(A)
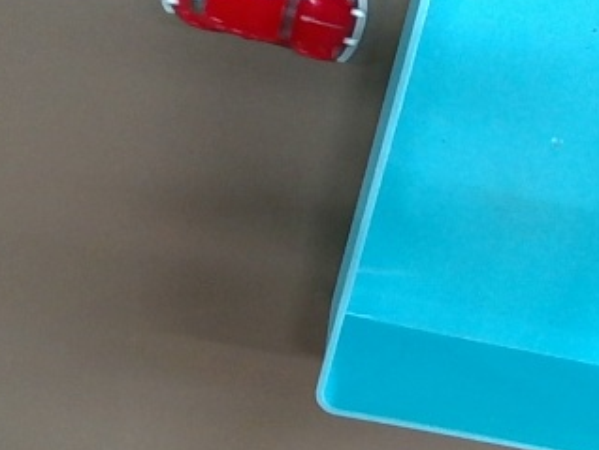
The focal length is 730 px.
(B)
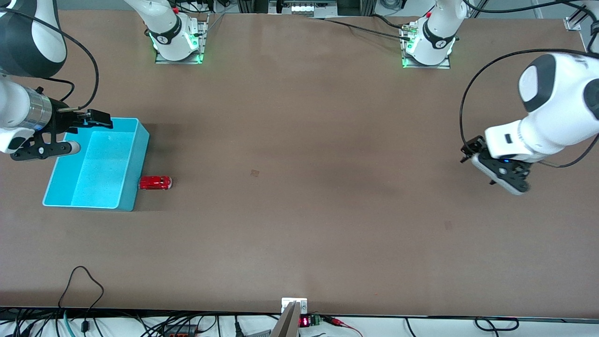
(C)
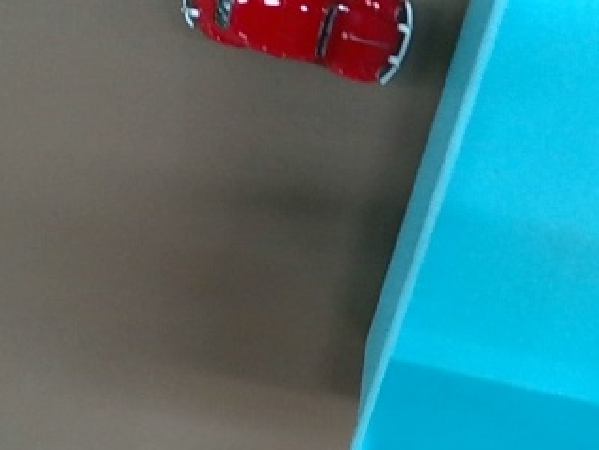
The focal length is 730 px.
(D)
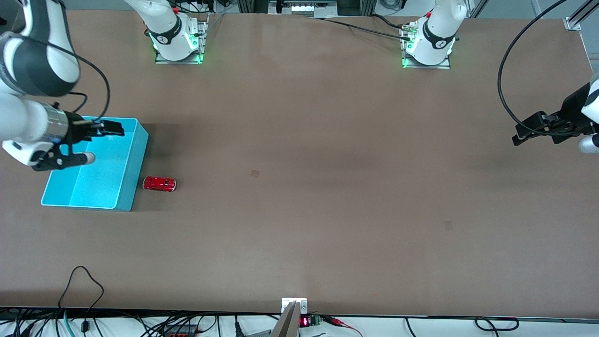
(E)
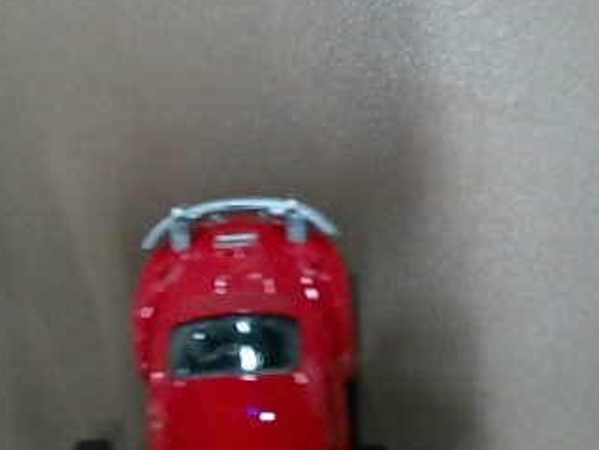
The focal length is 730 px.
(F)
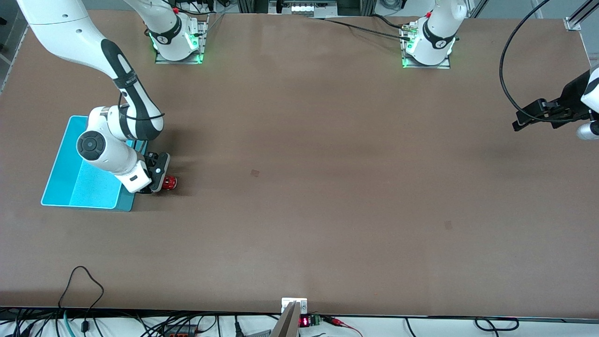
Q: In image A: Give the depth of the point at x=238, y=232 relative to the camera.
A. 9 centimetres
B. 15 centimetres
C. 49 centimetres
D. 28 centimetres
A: C. 49 centimetres
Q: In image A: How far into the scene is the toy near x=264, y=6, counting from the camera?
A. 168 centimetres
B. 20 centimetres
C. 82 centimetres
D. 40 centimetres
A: D. 40 centimetres
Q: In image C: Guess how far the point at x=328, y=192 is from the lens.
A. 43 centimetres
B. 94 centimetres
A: A. 43 centimetres
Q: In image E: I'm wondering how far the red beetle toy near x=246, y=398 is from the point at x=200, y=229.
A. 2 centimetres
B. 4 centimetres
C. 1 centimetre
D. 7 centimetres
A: B. 4 centimetres
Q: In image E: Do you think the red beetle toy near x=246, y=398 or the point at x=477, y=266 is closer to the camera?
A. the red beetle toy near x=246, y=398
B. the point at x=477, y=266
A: A. the red beetle toy near x=246, y=398
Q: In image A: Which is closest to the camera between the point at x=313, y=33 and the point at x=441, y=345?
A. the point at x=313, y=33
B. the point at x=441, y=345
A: A. the point at x=313, y=33
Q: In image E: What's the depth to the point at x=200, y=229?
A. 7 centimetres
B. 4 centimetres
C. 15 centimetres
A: C. 15 centimetres
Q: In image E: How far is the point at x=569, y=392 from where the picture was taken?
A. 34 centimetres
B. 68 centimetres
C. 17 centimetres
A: C. 17 centimetres
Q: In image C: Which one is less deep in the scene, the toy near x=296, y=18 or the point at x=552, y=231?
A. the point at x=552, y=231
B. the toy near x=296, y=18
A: B. the toy near x=296, y=18
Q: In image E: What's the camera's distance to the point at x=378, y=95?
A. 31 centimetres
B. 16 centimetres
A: B. 16 centimetres
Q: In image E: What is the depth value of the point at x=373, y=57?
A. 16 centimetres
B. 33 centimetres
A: A. 16 centimetres
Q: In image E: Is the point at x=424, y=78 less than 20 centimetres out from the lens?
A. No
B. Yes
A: B. Yes
